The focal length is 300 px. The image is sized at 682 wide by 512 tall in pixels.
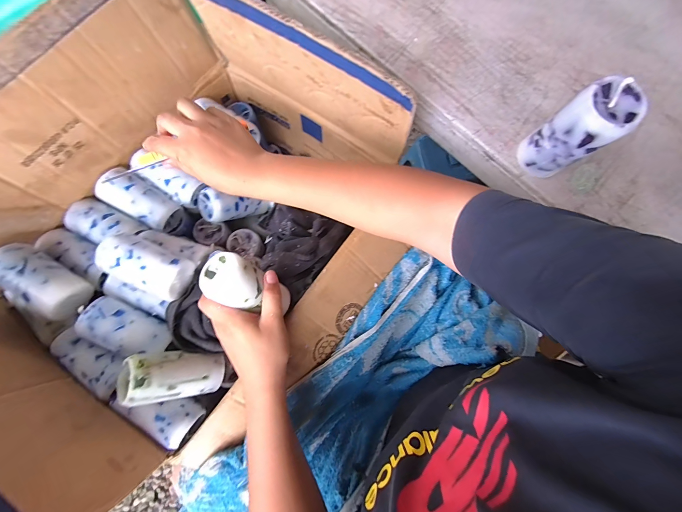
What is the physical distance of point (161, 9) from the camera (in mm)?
347

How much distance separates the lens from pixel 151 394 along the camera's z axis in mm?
303

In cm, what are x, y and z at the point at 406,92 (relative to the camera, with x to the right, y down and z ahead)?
(5.9, -14.8, 26.8)

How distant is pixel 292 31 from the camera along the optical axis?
288 millimetres

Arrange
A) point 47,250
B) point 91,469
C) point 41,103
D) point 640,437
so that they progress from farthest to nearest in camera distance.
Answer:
1. point 47,250
2. point 41,103
3. point 91,469
4. point 640,437

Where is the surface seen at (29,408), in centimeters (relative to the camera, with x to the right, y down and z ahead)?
(-28.7, 14.1, 27.2)

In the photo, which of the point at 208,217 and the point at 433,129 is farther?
the point at 208,217

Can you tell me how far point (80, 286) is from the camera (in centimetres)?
35.3

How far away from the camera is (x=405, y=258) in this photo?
41.5 cm

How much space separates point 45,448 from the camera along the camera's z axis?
256mm

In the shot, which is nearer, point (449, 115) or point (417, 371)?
point (449, 115)

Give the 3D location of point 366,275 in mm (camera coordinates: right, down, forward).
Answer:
(34, 27, 403)

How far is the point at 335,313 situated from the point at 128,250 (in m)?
0.25

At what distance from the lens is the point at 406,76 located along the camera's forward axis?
0.34 metres

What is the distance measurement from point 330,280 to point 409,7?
338 mm

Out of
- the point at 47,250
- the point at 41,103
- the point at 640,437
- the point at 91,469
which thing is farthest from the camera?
the point at 47,250

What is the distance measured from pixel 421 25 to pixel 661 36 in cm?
28.3

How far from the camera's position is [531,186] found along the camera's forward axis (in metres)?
0.33

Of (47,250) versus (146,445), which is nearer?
(146,445)

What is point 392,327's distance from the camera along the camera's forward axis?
0.43m

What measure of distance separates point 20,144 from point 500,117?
0.53 m

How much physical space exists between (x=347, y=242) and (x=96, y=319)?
298 mm

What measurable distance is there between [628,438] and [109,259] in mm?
450
